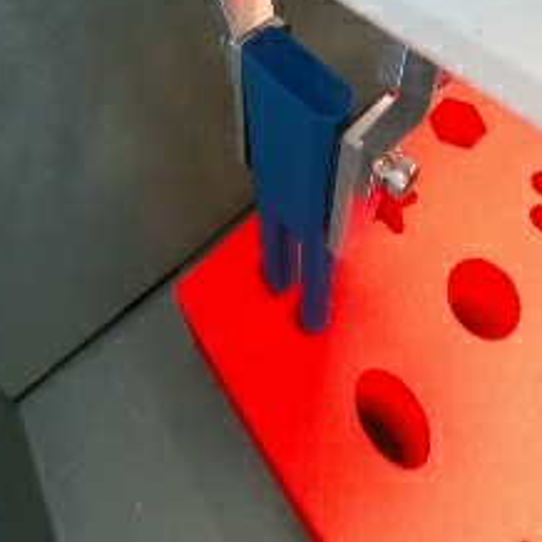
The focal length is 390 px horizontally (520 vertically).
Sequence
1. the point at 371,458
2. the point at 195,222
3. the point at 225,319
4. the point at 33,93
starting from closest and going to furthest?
the point at 371,458 < the point at 225,319 < the point at 33,93 < the point at 195,222

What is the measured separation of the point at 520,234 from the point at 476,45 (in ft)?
0.57

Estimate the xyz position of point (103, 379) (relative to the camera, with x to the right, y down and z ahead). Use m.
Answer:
(-0.104, 0.050, 0.243)

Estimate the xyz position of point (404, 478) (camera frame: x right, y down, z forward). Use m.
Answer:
(0.056, 0.065, 0.162)

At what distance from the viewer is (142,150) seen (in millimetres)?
247

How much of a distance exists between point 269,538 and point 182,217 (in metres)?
0.16

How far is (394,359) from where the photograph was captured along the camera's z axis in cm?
18.4

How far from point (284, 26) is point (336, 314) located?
10.6cm

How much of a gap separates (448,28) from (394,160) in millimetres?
39

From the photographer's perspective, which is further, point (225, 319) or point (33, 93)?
point (33, 93)

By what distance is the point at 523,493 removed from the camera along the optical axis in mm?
156

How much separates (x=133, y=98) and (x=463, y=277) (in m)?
0.21

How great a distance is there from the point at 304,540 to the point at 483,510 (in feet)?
0.28

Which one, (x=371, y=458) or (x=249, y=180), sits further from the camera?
(x=249, y=180)

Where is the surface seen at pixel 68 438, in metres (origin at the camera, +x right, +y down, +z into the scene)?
(-0.119, 0.074, 0.228)

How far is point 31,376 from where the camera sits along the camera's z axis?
237 mm

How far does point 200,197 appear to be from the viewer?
267 mm

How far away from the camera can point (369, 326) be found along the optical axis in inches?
7.53

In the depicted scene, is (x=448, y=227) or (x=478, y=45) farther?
(x=448, y=227)

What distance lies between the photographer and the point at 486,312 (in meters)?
0.22

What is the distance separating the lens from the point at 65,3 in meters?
0.22

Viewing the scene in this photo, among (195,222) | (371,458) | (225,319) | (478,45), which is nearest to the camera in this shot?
(478,45)

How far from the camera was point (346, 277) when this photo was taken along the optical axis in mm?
203
